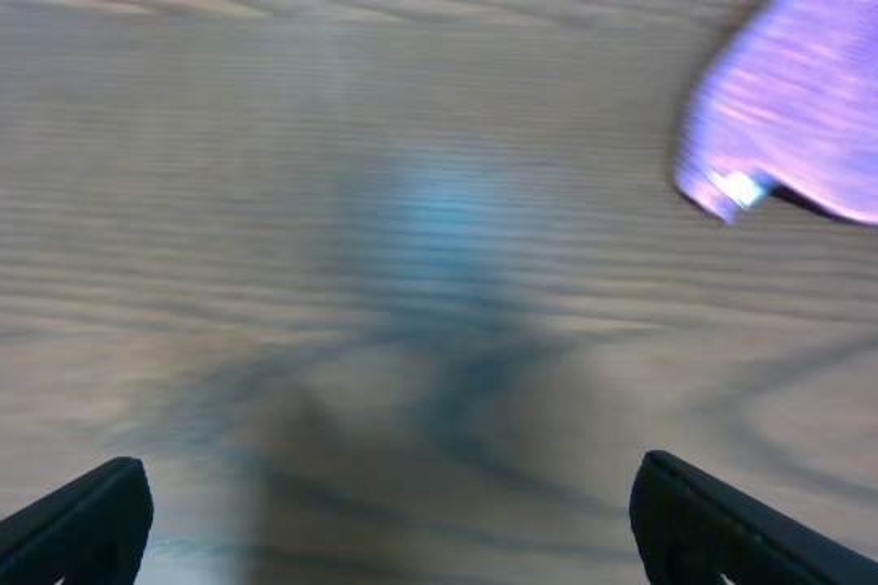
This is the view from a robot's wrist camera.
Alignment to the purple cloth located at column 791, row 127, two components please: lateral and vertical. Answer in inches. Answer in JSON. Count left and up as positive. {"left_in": -8.2, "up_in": 1.2}
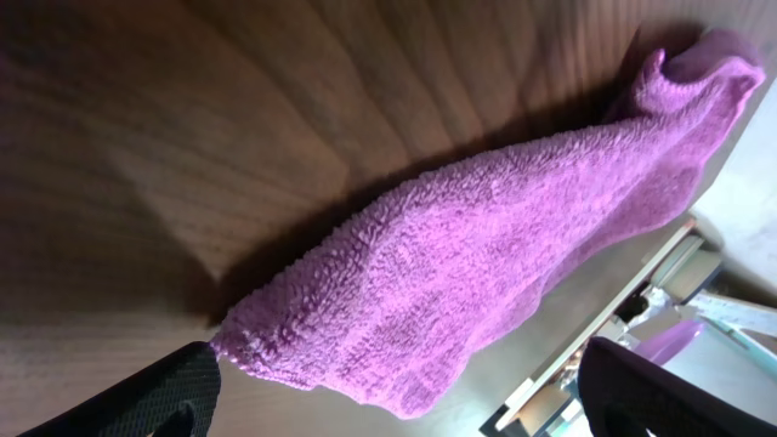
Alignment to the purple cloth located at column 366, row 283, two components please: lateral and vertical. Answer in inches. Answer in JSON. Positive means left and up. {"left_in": 0.3, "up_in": 0.2}
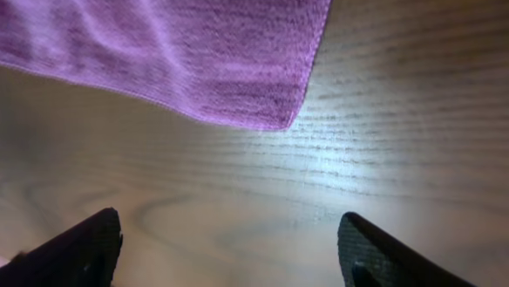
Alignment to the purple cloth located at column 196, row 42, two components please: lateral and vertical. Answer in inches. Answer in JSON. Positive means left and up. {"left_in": 0.6, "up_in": 2.1}
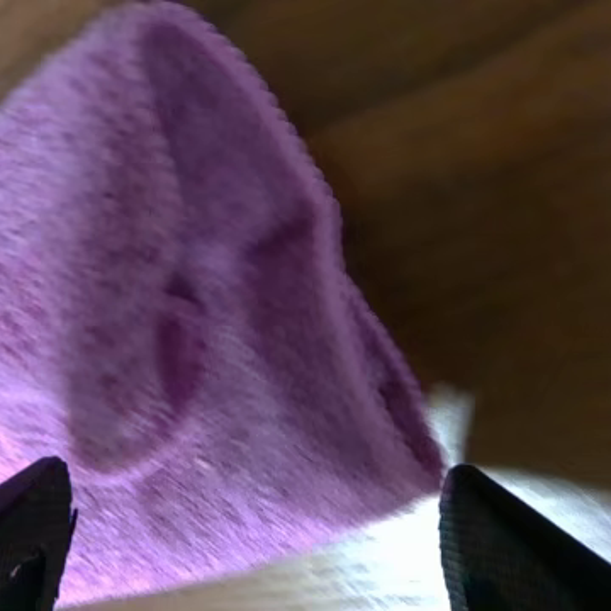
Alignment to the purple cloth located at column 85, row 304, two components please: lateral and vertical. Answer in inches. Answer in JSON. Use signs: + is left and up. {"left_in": 1.4, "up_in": 0.8}
